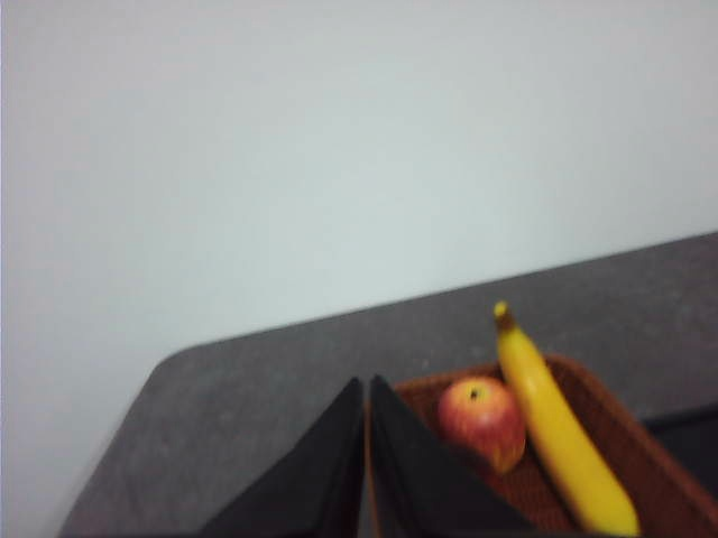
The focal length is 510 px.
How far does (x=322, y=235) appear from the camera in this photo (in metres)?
0.745

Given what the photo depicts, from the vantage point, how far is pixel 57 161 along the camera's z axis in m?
0.672

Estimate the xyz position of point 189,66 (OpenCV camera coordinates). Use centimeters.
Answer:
(-22.9, -26.1, 65.6)

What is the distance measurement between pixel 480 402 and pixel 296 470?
338 millimetres

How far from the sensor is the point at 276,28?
655 millimetres

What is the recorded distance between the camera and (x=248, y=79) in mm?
669

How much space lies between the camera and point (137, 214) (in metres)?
0.703

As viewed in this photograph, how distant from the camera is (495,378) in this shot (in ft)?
1.517

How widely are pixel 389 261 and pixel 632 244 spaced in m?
0.396

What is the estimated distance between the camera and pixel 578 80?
726 millimetres

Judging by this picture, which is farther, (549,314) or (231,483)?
(549,314)

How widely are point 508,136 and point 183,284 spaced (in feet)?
1.697

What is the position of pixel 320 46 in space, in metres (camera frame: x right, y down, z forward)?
(-0.062, -0.292, 0.668)

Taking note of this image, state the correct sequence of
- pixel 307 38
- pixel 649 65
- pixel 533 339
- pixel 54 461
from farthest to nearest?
1. pixel 54 461
2. pixel 649 65
3. pixel 307 38
4. pixel 533 339

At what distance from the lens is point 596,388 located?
1.350 ft

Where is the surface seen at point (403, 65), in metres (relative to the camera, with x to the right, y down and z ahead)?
(0.048, -0.276, 0.689)

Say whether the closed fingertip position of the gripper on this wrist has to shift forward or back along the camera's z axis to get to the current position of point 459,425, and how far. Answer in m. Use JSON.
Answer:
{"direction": "forward", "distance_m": 0.269}

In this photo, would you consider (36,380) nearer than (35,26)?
No

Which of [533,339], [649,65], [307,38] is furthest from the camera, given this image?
[649,65]

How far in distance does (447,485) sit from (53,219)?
0.761 metres

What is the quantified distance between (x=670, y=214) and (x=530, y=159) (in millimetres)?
261

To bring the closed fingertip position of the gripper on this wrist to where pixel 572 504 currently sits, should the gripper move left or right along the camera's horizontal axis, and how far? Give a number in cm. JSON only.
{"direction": "right", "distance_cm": 13.9}

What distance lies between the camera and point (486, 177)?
2.468 feet

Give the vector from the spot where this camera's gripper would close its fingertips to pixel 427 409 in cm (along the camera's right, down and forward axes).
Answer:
(5.4, 9.7, 33.7)

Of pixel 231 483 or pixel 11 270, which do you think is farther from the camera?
pixel 11 270

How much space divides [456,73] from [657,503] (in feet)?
1.857

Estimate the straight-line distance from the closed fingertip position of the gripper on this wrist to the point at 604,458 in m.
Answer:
0.334
